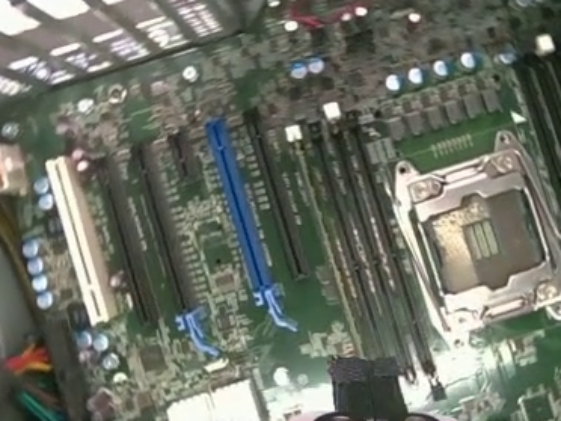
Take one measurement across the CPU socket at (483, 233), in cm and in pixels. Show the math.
Actual span ≈ 8.1 cm
Opposite edges: (461, 165), (511, 315)
Apparent span = √((511 - 461)² + (315 - 165)²) = 158 px
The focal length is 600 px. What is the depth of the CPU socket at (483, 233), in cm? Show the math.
Depth = focal length × actual span / apparent span = 600 × 8.1 / 158 = 30.8 cm
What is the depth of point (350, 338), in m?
0.306
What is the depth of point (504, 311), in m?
0.305
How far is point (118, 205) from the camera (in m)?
0.303
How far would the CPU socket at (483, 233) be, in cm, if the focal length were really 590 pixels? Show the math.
Depth = focal length × actual span / apparent span = 590 × 8.1 / 158 = 30.2 cm
